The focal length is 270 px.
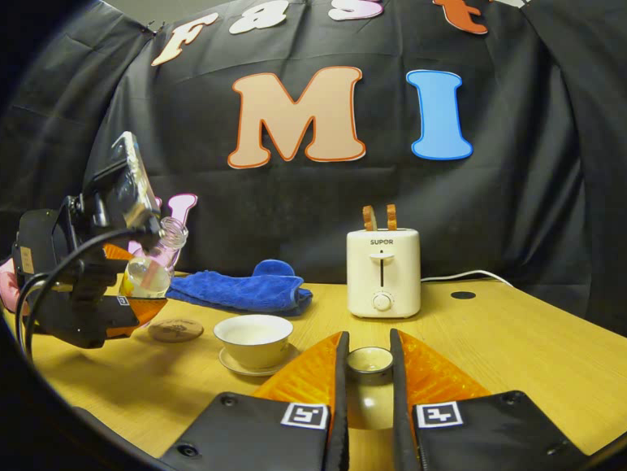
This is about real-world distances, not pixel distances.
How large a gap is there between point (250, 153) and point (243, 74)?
32.7 cm

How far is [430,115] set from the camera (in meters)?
0.57

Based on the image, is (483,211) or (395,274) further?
(483,211)

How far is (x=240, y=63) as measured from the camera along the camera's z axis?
684mm

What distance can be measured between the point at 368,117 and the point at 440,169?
251 mm

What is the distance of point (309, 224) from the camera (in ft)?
2.35

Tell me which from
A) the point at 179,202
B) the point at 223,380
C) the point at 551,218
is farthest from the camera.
the point at 179,202

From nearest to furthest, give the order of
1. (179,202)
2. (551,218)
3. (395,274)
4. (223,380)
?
(223,380) < (395,274) < (551,218) < (179,202)

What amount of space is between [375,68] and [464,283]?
0.73 m

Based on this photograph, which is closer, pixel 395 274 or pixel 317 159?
pixel 395 274

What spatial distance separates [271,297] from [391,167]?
455 millimetres

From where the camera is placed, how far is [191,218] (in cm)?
78.1

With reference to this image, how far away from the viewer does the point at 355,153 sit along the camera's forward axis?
2.107 ft

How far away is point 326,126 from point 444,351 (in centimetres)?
63.8

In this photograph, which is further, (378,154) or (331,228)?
(331,228)

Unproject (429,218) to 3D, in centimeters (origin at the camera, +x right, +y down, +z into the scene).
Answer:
(28.8, -4.7, 60.6)

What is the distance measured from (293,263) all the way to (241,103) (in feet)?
1.84

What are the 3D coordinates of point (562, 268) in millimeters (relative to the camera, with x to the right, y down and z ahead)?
(632, 116, 445)

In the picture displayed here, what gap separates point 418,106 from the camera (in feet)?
1.92

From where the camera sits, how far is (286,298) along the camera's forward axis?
44.5 cm

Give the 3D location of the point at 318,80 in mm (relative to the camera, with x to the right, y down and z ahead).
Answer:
(-10, -503, 636)

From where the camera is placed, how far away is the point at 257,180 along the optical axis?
71.4cm

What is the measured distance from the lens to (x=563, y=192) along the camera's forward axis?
42.5 cm
